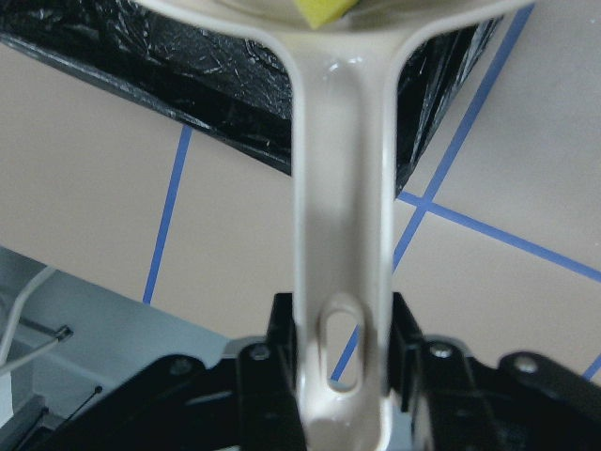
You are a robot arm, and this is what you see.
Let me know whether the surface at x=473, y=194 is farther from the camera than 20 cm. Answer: Yes.
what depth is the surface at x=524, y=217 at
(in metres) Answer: About 0.406 m.
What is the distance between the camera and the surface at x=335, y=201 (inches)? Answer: About 5.9 in.
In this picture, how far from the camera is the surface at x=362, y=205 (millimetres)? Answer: About 150 mm.
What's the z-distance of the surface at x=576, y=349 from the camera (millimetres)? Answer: About 442 mm.
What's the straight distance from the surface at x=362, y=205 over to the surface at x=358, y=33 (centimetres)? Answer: About 5.7 cm.
